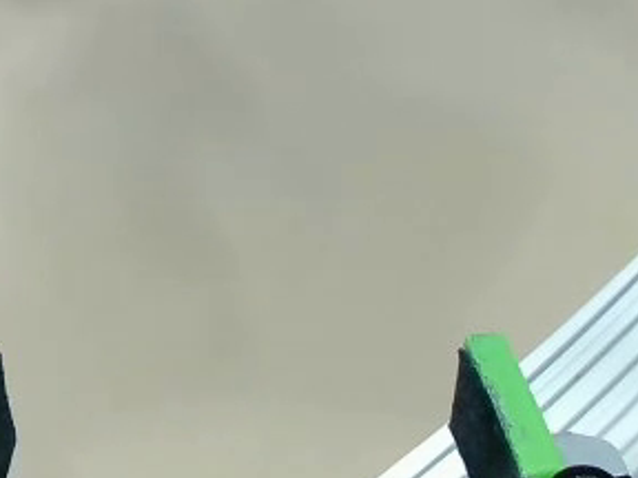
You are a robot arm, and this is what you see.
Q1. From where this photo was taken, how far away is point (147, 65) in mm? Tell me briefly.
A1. It's 600 millimetres away.

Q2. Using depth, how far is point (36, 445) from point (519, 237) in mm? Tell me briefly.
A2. My estimate is 398 millimetres.

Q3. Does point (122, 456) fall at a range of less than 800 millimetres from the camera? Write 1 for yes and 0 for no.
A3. 1

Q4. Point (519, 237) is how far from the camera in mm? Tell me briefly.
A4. I'd say 595 millimetres.

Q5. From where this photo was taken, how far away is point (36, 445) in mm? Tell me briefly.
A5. The camera is 580 millimetres from point (36, 445).

